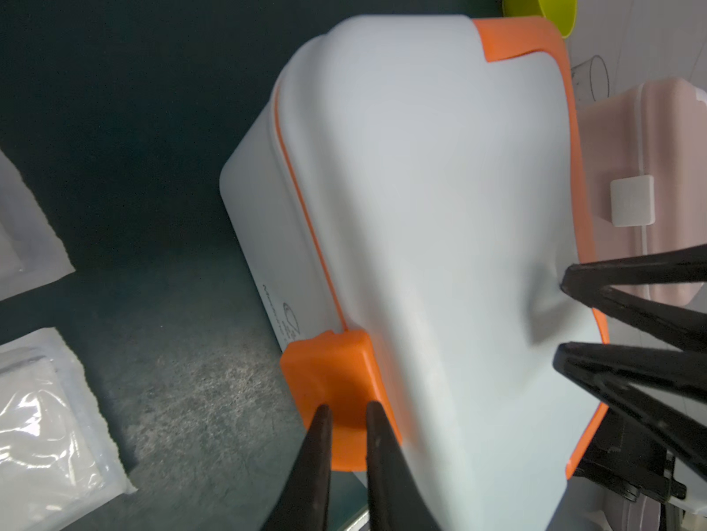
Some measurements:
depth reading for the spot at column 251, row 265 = 20 centimetres
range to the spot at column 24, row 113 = 14 centimetres
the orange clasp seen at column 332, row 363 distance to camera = 10 centimetres
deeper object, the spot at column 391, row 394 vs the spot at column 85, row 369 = The spot at column 85, row 369
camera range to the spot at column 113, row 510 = 17 centimetres
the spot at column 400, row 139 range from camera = 9 centimetres
